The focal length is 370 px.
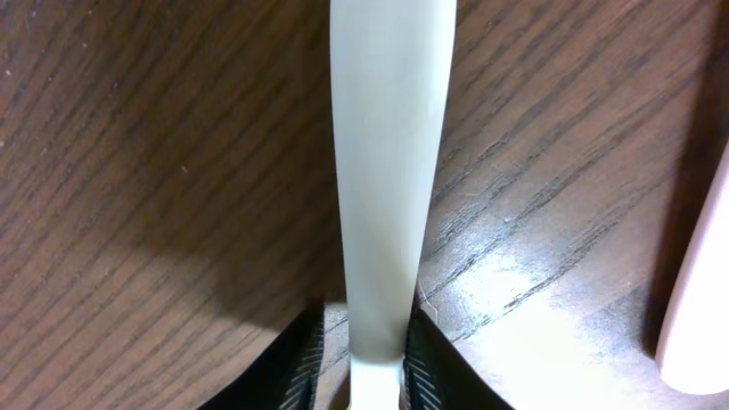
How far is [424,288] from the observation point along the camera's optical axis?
0.092 m

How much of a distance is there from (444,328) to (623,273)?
45mm

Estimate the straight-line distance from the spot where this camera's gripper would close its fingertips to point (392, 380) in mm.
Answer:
15

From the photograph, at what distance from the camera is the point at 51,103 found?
7.8cm

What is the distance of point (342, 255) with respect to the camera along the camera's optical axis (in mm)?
89

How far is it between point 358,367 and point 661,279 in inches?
3.08

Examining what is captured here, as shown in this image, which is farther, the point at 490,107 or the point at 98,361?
the point at 98,361

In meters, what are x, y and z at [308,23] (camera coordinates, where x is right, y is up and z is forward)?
(-0.010, 0.035, 0.071)

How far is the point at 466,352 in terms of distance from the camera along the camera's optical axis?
0.099 meters

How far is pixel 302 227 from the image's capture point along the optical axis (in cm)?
8.7

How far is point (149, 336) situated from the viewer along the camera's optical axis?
10.0 cm

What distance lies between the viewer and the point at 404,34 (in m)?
0.067

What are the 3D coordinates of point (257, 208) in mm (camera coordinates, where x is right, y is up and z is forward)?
(-24, -1, 85)

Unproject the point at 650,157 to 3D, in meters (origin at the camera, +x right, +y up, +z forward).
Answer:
(0.062, 0.010, 0.079)

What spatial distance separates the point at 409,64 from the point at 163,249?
72mm

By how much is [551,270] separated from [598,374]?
1.49 inches

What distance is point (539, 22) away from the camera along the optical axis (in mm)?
70

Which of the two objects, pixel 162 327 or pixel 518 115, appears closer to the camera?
pixel 518 115

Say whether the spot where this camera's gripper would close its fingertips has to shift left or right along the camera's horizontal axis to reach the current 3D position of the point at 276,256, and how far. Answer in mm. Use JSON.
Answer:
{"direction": "left", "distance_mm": 20}

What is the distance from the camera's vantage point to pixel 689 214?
83mm

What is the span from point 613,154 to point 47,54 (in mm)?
119

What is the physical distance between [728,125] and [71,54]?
13.5 cm

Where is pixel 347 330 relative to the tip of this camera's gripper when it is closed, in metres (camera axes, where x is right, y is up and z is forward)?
(-0.003, 0.001, 0.003)

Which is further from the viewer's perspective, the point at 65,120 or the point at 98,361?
the point at 98,361
